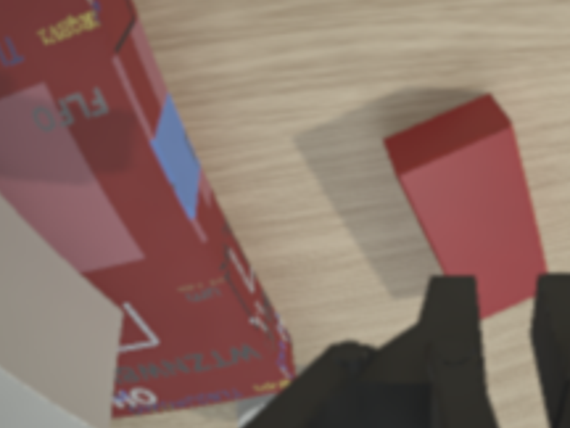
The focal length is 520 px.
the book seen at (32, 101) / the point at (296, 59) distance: 0.071 m
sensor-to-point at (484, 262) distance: 0.172 m
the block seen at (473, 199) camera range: 0.152 m
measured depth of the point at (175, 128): 0.145 m
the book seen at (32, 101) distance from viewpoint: 0.117 m
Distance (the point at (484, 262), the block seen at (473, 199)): 0.032 m
